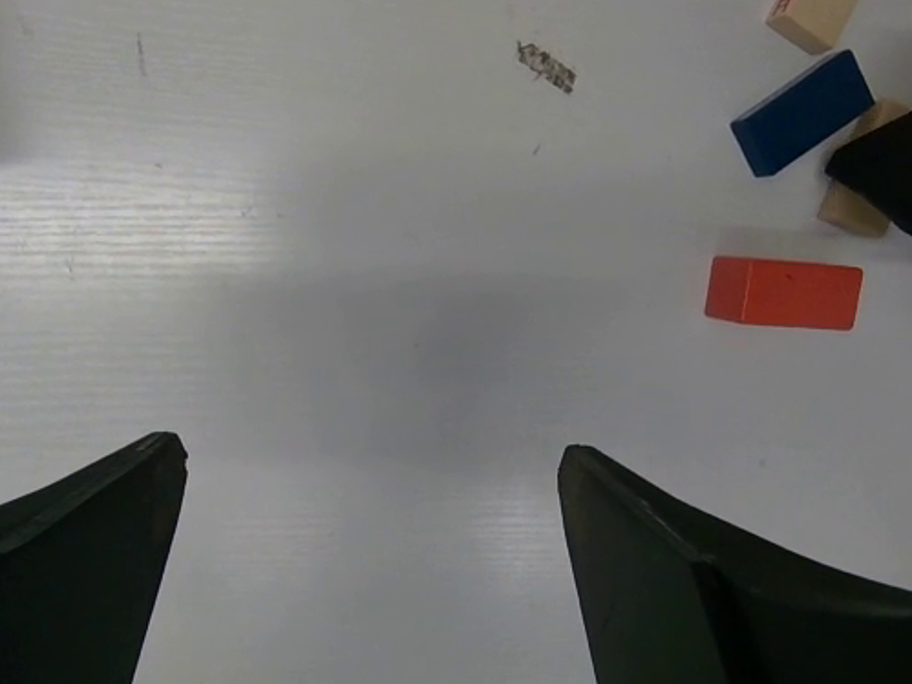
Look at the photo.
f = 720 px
(1) From the camera's view, if a tape measure were pulled out from the gripper to reach the blue block at column 828, row 94, which way would it extend, right or left?
Solution: right
(2) If someone viewed this photo upside down, would the orange-red block at column 752, row 289 look lower than the blue block at column 828, row 94 to them?
Solution: no
